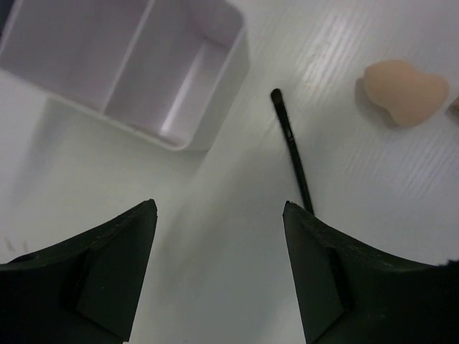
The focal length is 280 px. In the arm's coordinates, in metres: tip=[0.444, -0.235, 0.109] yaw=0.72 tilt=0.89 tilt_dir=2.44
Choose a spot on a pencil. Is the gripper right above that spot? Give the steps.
Pencil: at (292, 150)
Spot straight below the gripper: (243, 194)
Gap right in the image: about 0.042 m
Gap up in the image: about 0.037 m
Image right, in the arm's axes = (cos(yaw), sin(yaw)) = (cos(0.72), sin(0.72)) = (0.752, 0.659)
Image up, in the arm's axes = (-sin(yaw), cos(yaw)) = (-0.659, 0.752)
Move = gap right * image right + gap up * image up = 0.042 * (0.752, 0.659) + 0.037 * (-0.659, 0.752) = (0.007, 0.056) m
New position = tip + move = (0.444, -0.235) + (0.007, 0.056) = (0.451, -0.179) m
Length of the move = sqrt(0.007^2 + 0.056^2) = 0.056 m
Lined up (within 0.02 m)? 0.056 >= 0.02, so no
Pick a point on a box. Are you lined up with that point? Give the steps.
Box: at (143, 64)
Spot straight below the gripper: (243, 194)
Gap right in the image: about -0.050 m
Gap up in the image: about 0.085 m
Image right, in the arm's axes = (cos(yaw), sin(yaw)) = (cos(0.72), sin(0.72)) = (0.752, 0.659)
Image up, in the arm's axes = (-sin(yaw), cos(yaw)) = (-0.659, 0.752)
Move = gap right * image right + gap up * image up = -0.050 * (0.752, 0.659) + 0.085 * (-0.659, 0.752) = (-0.094, 0.031) m
New position = tip + move = (0.444, -0.235) + (-0.094, 0.031) = (0.350, -0.204) m
Length of the move = sqrt((-0.094)^2 + 0.031^2) = 0.099 m
Lined up (within 0.02 m)? 0.099 >= 0.02, so no
